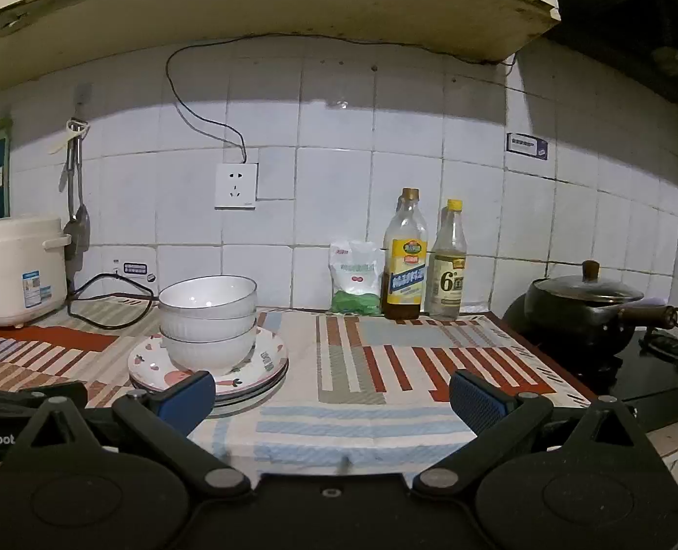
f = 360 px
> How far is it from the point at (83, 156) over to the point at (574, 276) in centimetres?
114.2 centimeters
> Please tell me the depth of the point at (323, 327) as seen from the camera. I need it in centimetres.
65.5 centimeters
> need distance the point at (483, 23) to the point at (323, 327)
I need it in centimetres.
64.8 centimeters
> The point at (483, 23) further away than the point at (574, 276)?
No
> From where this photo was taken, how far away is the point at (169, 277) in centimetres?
74.4 centimeters
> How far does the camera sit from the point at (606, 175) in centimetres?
75.5 centimeters
